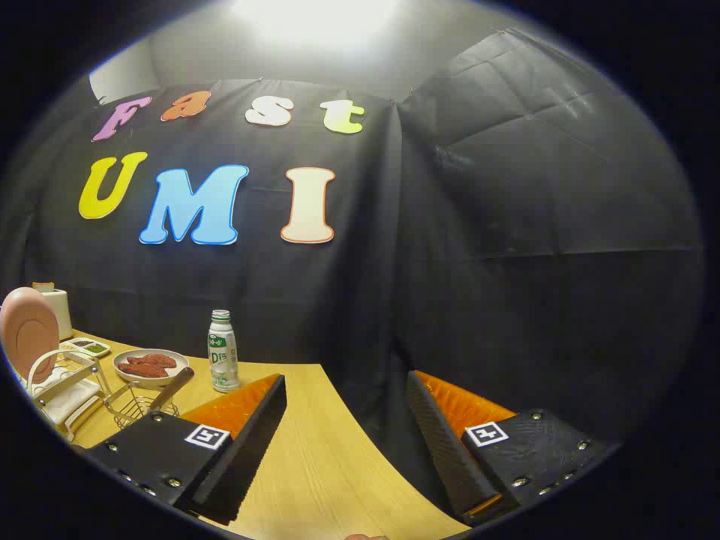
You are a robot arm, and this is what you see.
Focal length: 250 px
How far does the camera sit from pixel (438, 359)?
~604 millimetres.
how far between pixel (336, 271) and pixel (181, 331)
~522 millimetres.
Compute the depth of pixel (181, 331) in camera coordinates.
~552 millimetres.
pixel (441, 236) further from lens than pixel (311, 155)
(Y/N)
N.
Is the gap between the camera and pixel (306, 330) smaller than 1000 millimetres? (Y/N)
Y.
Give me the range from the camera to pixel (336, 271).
~745 millimetres.
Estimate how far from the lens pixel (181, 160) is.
~596 millimetres.
